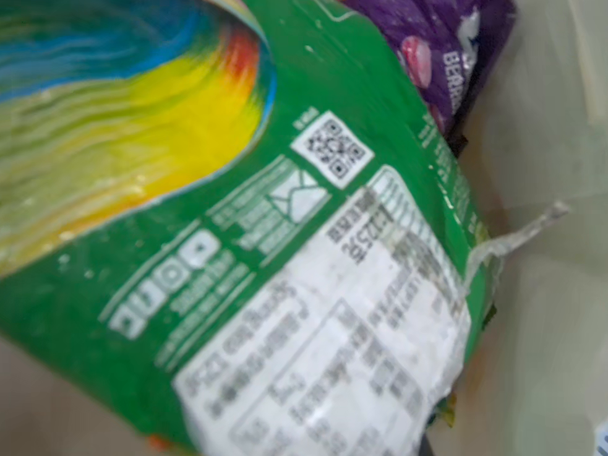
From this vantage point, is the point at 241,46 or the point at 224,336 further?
the point at 241,46

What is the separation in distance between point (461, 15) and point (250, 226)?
0.319 feet

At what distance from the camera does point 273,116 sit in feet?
0.252

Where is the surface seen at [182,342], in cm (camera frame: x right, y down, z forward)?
(-1.5, 1.4, 6.0)

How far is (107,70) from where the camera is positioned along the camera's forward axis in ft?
0.238

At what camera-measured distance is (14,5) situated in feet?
0.243

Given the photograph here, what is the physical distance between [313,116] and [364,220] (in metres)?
0.021

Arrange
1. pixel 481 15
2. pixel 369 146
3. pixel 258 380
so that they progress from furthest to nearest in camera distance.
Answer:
pixel 481 15 > pixel 369 146 > pixel 258 380

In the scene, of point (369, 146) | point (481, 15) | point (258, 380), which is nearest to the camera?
point (258, 380)

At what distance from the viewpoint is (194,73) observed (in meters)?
0.076

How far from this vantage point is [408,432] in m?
0.066

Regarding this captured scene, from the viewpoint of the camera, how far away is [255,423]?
5.9 centimetres

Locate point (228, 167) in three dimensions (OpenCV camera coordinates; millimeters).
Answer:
(-11, -9, 71)

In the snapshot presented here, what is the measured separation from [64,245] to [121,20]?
0.129ft

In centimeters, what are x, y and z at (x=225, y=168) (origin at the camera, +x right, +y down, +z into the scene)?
(-1.2, -0.9, 7.1)

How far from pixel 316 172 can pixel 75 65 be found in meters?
0.040

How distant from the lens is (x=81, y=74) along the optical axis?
0.233 ft

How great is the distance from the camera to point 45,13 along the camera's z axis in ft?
0.246

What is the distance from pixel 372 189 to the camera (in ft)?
0.252
